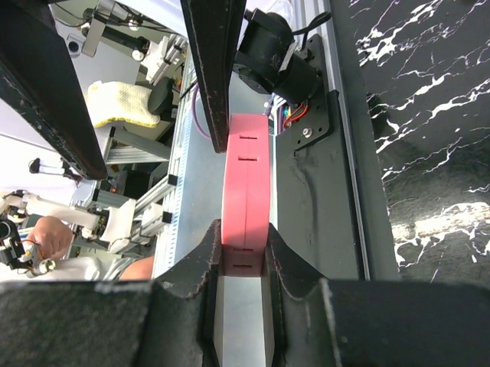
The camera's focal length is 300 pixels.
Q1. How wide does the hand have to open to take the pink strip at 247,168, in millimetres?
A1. approx. 16 millimetres

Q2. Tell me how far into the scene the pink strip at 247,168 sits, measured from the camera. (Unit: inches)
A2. approx. 4.3 inches

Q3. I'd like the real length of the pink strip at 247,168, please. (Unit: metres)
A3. approx. 0.067 metres

